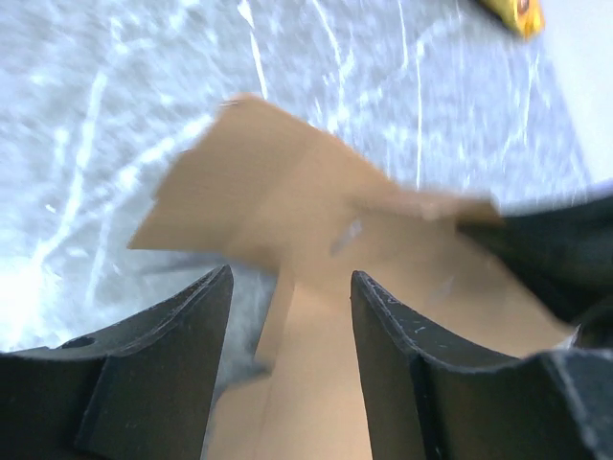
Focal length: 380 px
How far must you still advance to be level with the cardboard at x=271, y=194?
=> 8.1 cm
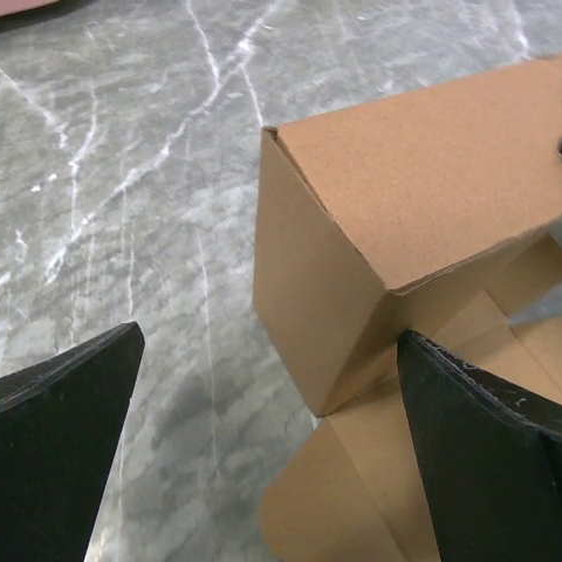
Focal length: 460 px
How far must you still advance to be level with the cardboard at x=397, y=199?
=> 0.8 cm
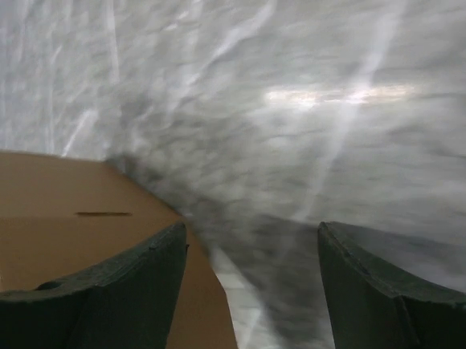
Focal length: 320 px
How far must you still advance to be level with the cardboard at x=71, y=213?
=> 1.2 cm
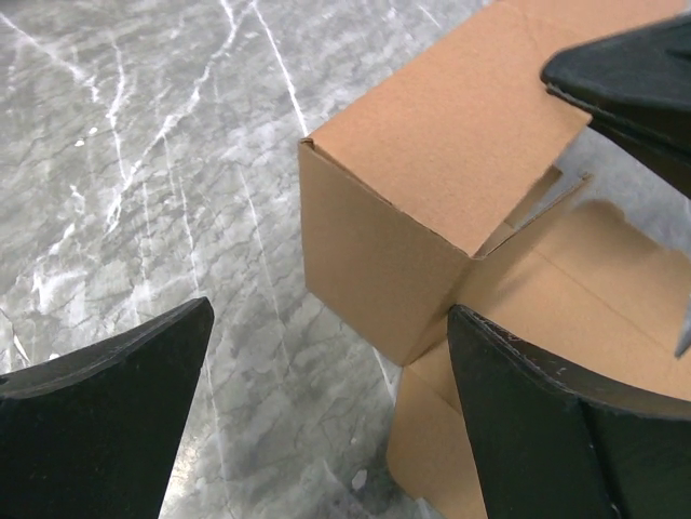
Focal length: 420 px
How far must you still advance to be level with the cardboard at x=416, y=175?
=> 1.7 cm
